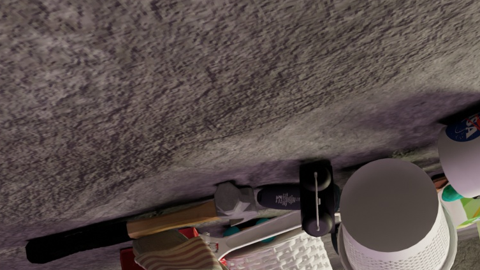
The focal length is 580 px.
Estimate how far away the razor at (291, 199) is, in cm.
84.8
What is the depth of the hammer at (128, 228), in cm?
81.3
